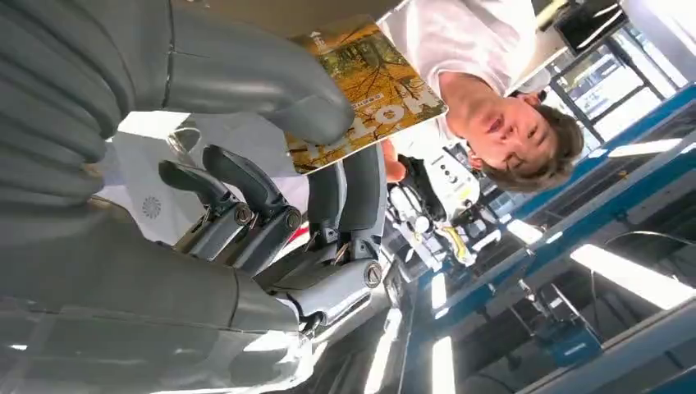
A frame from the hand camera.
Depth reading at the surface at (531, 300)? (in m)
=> 2.06 m
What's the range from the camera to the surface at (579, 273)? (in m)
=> 3.20 m
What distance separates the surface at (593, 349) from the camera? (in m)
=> 1.87 m
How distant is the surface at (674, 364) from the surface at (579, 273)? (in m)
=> 1.40 m
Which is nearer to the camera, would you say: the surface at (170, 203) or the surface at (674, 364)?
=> the surface at (170, 203)
